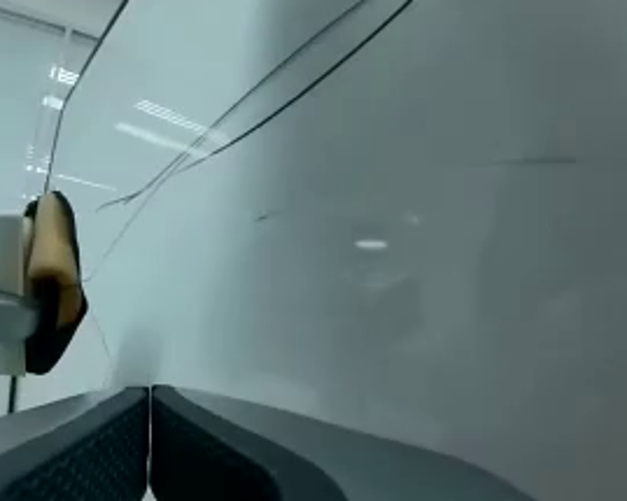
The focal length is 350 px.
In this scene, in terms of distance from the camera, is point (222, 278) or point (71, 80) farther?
point (71, 80)

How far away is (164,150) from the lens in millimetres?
283

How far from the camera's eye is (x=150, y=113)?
32.4 cm

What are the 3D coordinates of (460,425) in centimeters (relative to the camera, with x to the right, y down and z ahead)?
(4.9, 5.4, 11.4)

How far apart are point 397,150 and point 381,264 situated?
4.5 centimetres

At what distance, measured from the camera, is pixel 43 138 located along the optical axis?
39.40 inches

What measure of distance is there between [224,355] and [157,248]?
120 mm

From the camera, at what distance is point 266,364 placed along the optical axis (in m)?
0.168

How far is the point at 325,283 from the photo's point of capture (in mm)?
157

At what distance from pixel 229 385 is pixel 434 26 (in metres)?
0.192

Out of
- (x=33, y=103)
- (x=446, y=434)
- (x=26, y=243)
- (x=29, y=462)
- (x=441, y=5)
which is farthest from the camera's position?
(x=33, y=103)

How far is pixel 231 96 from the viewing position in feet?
0.740

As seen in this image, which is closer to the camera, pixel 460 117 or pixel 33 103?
pixel 460 117

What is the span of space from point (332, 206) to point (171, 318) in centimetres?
14.0

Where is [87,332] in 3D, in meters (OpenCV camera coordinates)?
(-0.244, 0.101, 0.337)

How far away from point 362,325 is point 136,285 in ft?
0.689

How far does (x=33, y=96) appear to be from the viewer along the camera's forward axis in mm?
965

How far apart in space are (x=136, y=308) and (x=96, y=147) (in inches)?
13.15

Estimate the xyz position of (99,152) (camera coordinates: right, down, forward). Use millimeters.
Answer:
(-305, -144, 435)

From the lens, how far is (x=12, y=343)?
0.518 ft

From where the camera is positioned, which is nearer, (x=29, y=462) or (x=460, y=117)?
(x=29, y=462)

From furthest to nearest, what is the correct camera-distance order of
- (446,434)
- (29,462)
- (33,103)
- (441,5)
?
(33,103) > (441,5) > (446,434) > (29,462)

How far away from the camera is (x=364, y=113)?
0.157 m
